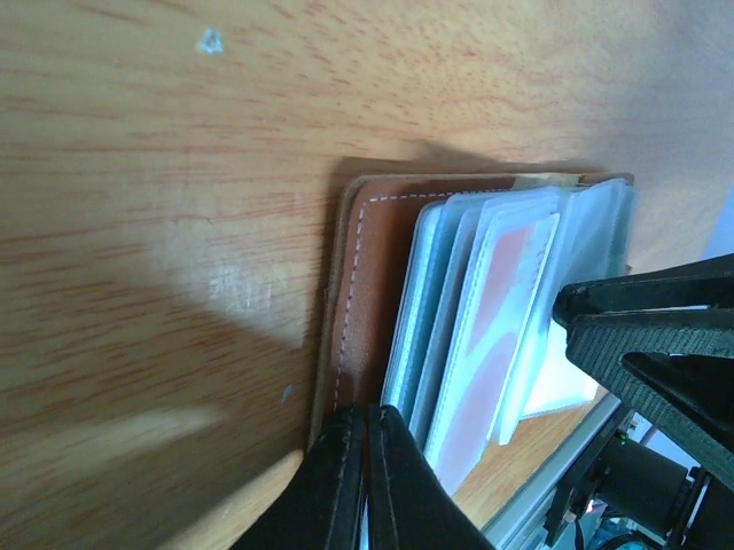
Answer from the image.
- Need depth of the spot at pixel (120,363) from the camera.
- 6.1 cm
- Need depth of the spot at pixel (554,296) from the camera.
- 15.6 cm
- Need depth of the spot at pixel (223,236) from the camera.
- 6.5 cm
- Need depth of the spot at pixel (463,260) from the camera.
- 8.8 cm
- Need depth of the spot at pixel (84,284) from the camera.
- 5.4 cm
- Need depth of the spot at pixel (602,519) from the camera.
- 40.0 cm
